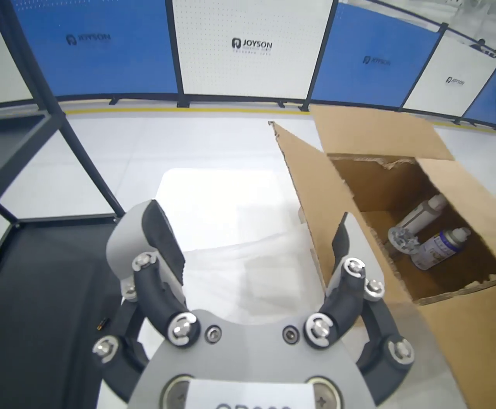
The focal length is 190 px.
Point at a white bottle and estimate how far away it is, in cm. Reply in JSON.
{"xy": [429, 209], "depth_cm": 33.2}
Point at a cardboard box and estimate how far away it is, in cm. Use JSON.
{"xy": [381, 162], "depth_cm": 33.8}
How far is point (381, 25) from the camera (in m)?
1.695
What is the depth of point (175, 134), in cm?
162.4
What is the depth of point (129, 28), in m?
1.430
